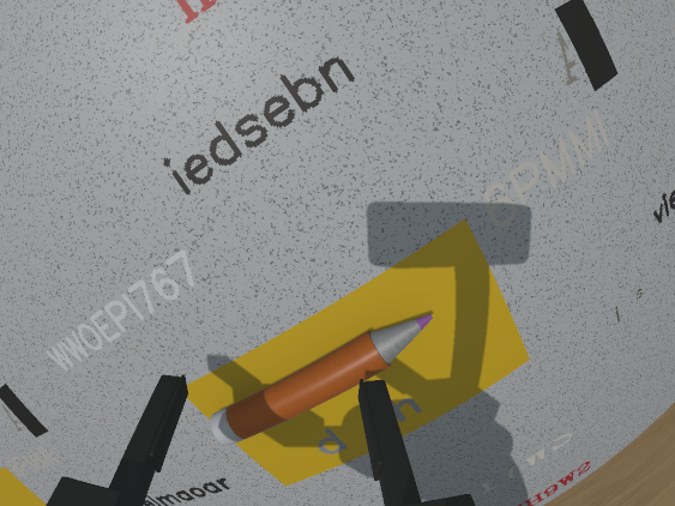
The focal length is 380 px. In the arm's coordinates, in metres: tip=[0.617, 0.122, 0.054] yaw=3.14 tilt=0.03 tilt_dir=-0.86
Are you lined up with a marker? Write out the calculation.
Marker: pixel (314, 383)
Spot straight below the gripper: (276, 349)
Gap right in the picture ≈ 0.017 m
Gap up in the picture ≈ -0.006 m
Picture right, in the arm's axes = (cos(yaw), sin(yaw)) = (cos(3.14), sin(3.14)) = (-1.000, 0.002)
Picture up, in the arm's axes = (-sin(yaw), cos(yaw)) = (-0.002, -1.000)
Move = gap right × picture right + gap up × picture up = 0.017 × (-1.000, 0.002) + (-0.006) × (-0.002, -1.000) = (-0.017, 0.006) m
Goal = tip + move = (0.617, 0.122) + (-0.017, 0.006) = (0.600, 0.128) m
Length of the move = √((-0.017)² + 0.006²) = 0.018 m
Lined up (within 0.02 m)? 0.018 < 0.02, so yes
